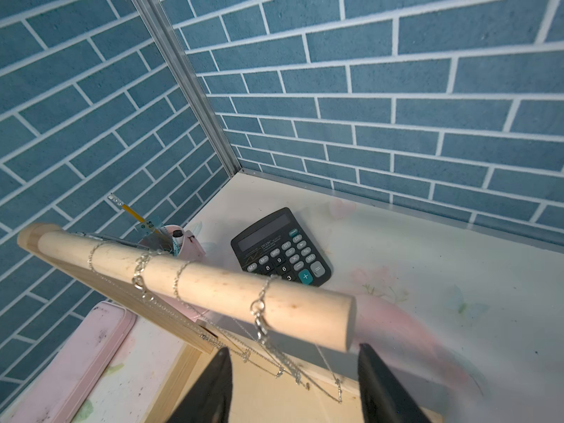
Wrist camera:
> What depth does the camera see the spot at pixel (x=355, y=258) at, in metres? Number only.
0.370
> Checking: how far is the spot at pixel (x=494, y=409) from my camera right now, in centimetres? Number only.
22.1
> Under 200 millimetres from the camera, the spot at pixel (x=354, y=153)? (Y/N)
N
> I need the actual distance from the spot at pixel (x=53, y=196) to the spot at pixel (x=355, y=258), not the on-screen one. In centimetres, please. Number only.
52.2
